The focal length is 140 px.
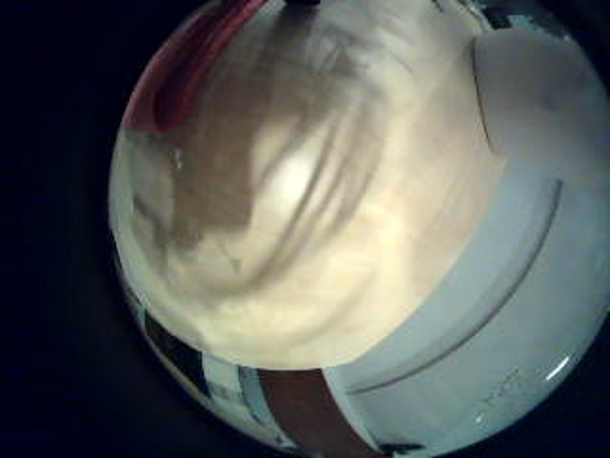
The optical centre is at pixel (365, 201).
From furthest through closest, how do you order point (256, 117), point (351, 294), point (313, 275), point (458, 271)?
point (458, 271) > point (351, 294) > point (313, 275) > point (256, 117)

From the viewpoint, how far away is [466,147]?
106 mm

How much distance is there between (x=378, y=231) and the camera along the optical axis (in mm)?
96

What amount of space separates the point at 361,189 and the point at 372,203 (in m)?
0.012

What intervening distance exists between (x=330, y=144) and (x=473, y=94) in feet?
0.447

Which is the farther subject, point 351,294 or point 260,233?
point 351,294

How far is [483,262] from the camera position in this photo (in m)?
0.451

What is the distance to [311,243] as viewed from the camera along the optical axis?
3.05 inches

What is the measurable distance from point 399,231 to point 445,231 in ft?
0.225

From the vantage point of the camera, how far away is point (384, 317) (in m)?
0.167

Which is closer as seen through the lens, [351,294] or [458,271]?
[351,294]

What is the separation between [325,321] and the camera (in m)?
0.115

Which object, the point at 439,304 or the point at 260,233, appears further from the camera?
the point at 439,304

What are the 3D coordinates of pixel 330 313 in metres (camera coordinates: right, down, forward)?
(-0.034, 0.108, 0.113)

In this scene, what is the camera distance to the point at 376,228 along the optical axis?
9.4 cm

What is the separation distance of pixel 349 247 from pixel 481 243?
2.120 ft

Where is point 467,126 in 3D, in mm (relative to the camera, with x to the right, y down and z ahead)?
(89, -65, 99)

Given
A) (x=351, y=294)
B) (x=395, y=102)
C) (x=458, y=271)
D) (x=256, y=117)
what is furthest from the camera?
(x=458, y=271)

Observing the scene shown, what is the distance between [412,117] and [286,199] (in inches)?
3.24

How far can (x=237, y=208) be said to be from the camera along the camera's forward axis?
0.054 metres

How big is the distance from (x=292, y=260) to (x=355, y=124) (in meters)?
0.083

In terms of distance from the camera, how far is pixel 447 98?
7.9 centimetres

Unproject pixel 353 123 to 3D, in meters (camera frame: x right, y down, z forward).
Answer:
(-0.006, -0.038, 0.063)
